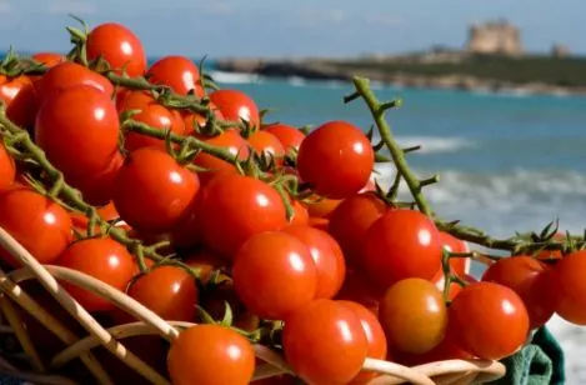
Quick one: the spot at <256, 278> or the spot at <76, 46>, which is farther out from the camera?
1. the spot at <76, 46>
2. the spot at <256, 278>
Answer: 1
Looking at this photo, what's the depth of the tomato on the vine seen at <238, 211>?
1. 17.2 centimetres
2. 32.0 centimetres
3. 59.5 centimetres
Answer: 3
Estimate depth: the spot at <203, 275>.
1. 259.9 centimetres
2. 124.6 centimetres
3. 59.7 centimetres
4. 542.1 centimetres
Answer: 3
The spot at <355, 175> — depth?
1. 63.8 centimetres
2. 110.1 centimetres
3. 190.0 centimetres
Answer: 1
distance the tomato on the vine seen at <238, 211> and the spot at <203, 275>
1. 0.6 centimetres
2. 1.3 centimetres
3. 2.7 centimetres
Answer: 3
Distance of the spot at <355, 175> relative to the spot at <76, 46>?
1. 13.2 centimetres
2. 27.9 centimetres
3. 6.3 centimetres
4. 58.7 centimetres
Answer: 1
